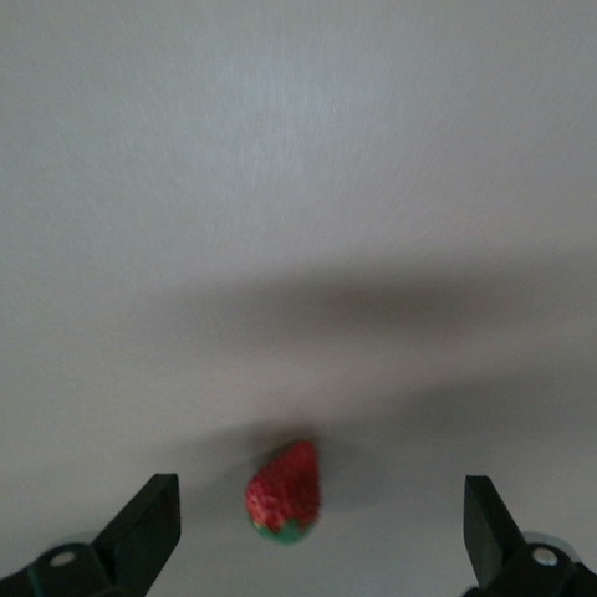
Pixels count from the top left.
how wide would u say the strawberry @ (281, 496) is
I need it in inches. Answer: Roughly 1.1 in.
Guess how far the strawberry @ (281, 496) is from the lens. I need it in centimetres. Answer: That's 17.9 cm.
